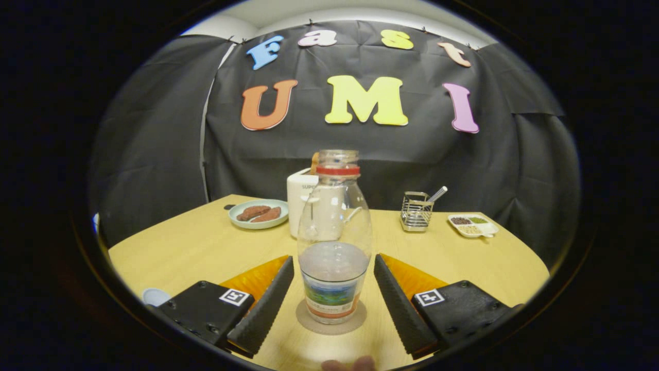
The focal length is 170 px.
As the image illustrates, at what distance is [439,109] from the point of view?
0.537 m

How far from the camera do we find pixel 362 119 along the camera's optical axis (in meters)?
0.612

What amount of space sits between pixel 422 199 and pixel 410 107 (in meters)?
0.448

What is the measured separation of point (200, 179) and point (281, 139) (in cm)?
60.3

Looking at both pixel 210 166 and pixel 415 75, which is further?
pixel 210 166

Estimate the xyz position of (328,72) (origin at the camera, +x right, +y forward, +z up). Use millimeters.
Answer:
(-30, 608, 653)

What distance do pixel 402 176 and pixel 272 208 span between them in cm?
49.0

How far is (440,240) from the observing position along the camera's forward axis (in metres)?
0.344

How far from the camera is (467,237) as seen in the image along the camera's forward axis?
1.093 ft

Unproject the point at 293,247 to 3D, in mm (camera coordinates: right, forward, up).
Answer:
(-90, 344, -137)

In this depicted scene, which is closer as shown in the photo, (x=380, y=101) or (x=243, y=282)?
(x=243, y=282)

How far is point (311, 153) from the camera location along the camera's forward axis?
0.660 m

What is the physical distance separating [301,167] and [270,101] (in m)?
0.431

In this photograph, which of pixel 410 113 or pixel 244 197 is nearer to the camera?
pixel 410 113

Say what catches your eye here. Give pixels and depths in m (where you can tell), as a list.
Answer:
- round coaster (331, 329)
- white appliance (301, 198): 0.344 m
- clear bottle (334, 242)
- divided dish (472, 225): 0.373 m
- wire holder (416, 211)
- wooden table (195, 247)

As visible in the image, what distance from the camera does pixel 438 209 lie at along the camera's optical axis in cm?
62.8

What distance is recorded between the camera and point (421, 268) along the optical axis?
26.0 cm

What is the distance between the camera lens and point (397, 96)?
22.57 inches
